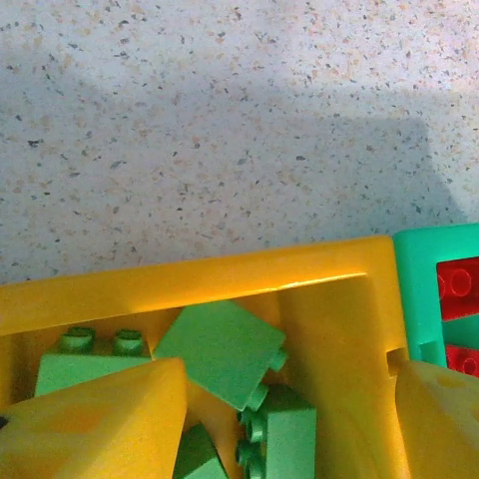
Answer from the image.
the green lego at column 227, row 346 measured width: 38 mm
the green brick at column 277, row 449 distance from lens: 137 mm
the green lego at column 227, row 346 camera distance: 143 mm
